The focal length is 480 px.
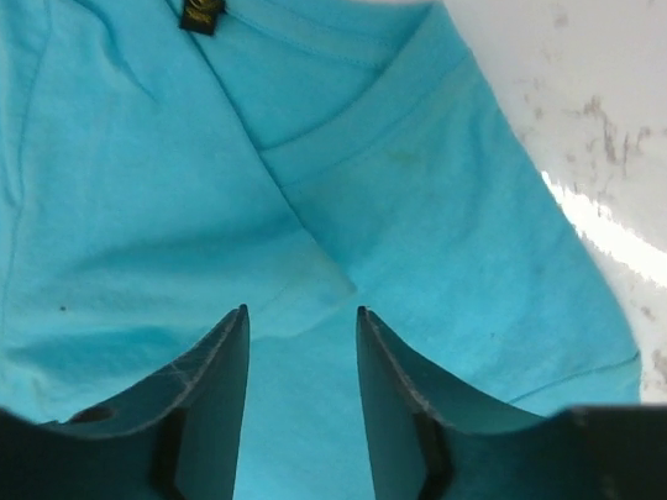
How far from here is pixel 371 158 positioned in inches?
7.31

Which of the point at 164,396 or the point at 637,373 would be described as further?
the point at 637,373

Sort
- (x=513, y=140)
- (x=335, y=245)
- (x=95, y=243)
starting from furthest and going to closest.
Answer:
1. (x=95, y=243)
2. (x=335, y=245)
3. (x=513, y=140)

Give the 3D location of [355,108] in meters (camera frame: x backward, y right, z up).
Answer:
(-0.182, 0.008, 0.053)

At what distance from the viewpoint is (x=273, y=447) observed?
22.6cm

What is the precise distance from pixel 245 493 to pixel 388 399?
0.595ft

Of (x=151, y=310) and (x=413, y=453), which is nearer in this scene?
(x=413, y=453)

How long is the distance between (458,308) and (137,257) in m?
0.141

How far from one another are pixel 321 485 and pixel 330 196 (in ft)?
0.448

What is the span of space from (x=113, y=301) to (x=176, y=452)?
180 millimetres

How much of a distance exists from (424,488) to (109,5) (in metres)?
0.205

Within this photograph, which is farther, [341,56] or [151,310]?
[151,310]

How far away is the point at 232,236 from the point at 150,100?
0.213 feet

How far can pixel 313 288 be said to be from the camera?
0.204m

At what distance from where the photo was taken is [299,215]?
0.196m

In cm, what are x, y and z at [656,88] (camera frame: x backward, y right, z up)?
(-16.4, 10.6, 5.3)

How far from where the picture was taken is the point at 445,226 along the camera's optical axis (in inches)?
7.37

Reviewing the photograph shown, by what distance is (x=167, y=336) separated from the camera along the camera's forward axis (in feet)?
0.742

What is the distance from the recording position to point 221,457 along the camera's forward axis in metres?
0.096

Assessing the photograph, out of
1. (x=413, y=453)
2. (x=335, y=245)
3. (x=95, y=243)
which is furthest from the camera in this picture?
(x=95, y=243)

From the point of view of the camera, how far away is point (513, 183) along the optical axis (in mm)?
178

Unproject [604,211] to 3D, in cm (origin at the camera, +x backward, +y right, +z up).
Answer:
(-17.6, 9.6, 1.4)

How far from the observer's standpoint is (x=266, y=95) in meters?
0.188
